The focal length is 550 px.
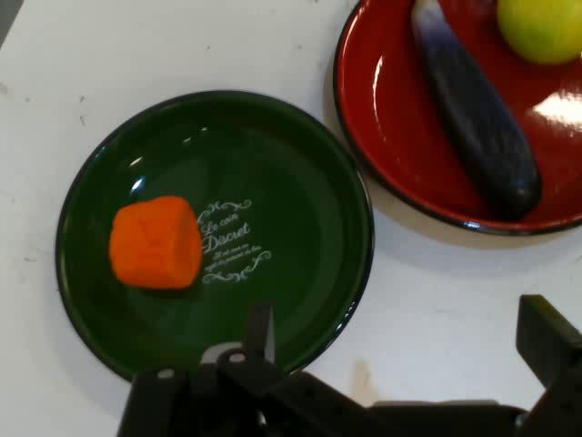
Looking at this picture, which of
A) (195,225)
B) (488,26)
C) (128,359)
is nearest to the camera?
(128,359)

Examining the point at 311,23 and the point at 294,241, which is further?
the point at 311,23

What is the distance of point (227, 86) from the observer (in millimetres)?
464

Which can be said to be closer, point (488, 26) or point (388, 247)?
point (388, 247)

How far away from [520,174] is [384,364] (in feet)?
0.526

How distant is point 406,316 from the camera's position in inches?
15.42

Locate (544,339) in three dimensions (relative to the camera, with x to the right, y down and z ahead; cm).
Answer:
(6.9, 3.3, 15.2)

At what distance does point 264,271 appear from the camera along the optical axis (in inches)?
16.07

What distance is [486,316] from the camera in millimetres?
388

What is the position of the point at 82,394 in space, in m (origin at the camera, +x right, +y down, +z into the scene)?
(-0.146, 0.124, 0.388)

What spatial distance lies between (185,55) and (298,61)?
9.8cm

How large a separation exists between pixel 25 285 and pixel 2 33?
0.777ft

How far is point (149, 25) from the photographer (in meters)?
0.488

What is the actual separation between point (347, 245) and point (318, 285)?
3.6 cm

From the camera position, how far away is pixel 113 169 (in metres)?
0.424

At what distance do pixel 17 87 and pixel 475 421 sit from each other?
48.3 cm

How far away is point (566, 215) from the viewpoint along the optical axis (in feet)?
1.256

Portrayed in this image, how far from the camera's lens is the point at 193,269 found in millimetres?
397

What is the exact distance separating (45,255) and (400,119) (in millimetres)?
295

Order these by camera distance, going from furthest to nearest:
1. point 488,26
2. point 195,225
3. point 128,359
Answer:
point 488,26 > point 195,225 > point 128,359

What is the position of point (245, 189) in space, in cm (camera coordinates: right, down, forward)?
(-3.6, -2.2, 43.0)

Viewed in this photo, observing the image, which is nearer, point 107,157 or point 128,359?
point 128,359

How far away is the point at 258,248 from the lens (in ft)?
1.361
